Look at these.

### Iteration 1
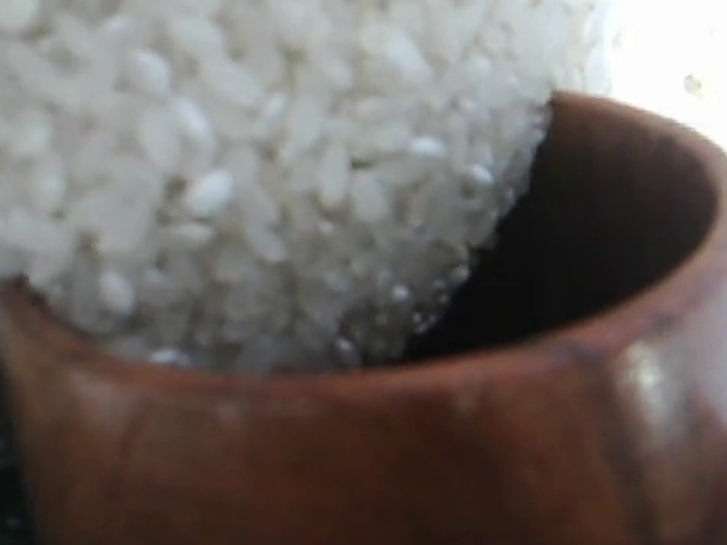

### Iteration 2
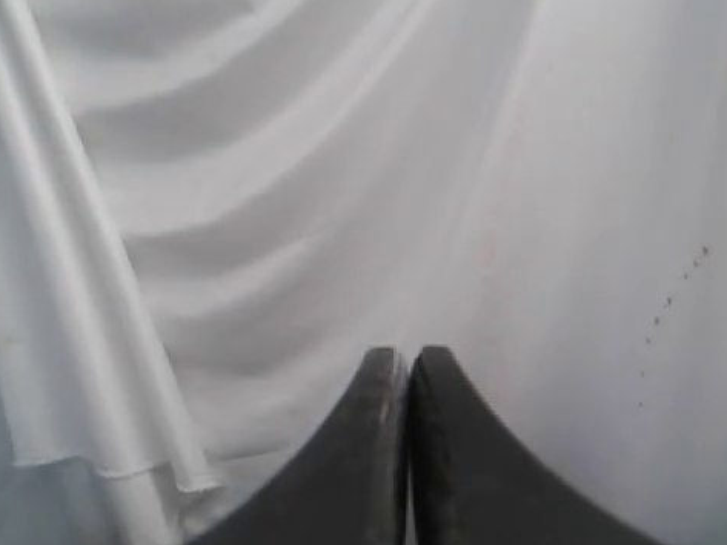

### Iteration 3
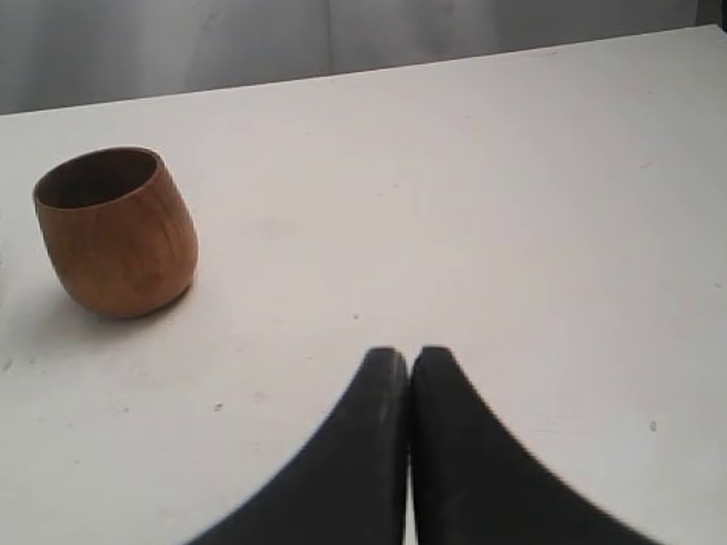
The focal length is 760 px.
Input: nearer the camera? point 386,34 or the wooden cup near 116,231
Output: the wooden cup near 116,231
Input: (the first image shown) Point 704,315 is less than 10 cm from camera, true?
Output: yes
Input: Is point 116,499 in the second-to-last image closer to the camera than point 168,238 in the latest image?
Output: no
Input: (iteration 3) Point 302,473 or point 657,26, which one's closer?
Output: point 302,473
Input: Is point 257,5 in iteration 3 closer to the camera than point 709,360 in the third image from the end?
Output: no
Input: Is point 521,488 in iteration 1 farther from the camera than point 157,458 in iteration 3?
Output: no
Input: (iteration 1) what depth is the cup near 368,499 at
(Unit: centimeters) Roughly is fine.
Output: 6 cm
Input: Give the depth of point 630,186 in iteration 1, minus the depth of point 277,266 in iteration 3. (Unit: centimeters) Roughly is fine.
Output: -36 cm
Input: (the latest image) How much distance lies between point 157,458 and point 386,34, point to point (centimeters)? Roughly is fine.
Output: 60 cm
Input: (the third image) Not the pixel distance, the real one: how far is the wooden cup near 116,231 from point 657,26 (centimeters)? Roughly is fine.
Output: 68 cm
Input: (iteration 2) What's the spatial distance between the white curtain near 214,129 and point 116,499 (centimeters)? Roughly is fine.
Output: 51 cm
